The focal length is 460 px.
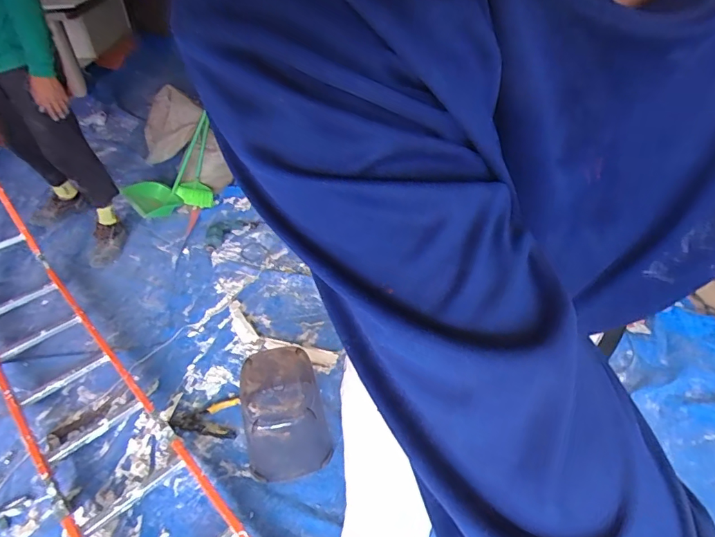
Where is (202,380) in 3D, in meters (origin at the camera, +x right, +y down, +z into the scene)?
(-0.565, 0.408, 1.679)

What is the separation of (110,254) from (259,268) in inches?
31.68

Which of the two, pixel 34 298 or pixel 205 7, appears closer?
pixel 205 7

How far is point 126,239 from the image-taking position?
2.511 m

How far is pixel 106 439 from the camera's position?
1.486 metres

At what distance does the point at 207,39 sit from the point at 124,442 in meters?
1.628

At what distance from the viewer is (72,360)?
1.786m

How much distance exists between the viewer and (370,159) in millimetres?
166

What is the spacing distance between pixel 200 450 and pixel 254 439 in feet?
0.592

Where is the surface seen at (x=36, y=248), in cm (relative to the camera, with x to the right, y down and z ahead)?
(-158.1, -9.7, 226.5)

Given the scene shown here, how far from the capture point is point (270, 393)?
62.23 inches

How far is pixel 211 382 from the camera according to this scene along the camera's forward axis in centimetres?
166.8

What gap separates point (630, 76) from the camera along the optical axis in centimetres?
22.1

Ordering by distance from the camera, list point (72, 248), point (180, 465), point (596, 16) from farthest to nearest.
point (72, 248)
point (180, 465)
point (596, 16)

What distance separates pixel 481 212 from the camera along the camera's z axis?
0.174 meters

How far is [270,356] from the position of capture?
1664mm

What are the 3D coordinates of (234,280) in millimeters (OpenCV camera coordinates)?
(-573, 57, 2145)

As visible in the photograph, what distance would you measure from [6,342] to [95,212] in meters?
0.797

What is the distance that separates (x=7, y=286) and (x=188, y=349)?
99.0 cm

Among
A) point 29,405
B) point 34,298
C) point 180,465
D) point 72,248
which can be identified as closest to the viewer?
point 180,465

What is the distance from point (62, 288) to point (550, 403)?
2.381m

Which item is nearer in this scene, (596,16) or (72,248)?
(596,16)

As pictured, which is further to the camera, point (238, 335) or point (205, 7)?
point (238, 335)
